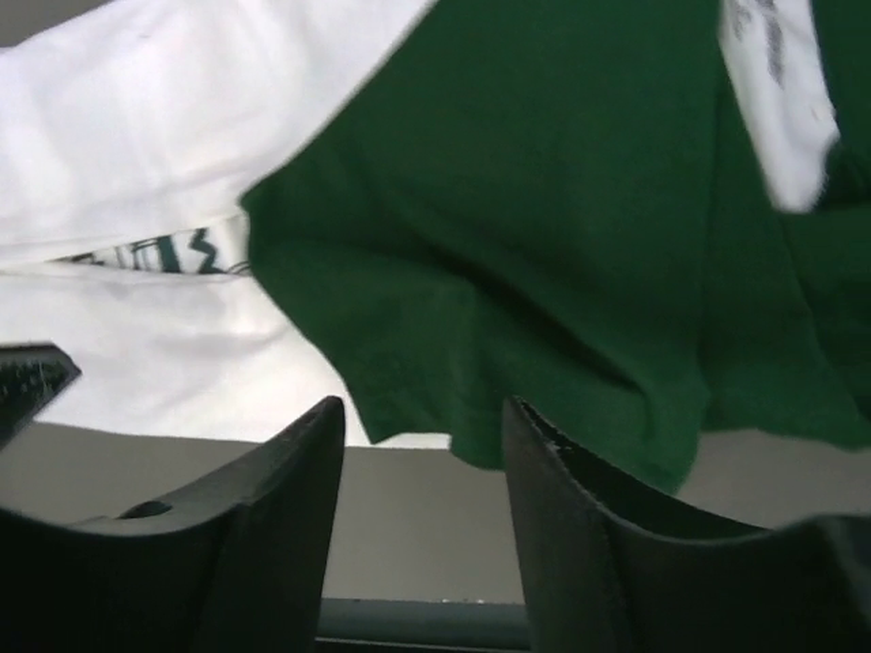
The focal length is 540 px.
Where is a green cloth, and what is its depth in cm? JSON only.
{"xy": [534, 216], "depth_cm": 23.1}
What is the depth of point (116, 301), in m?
0.33
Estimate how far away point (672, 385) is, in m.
0.19
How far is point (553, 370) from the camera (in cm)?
20.8
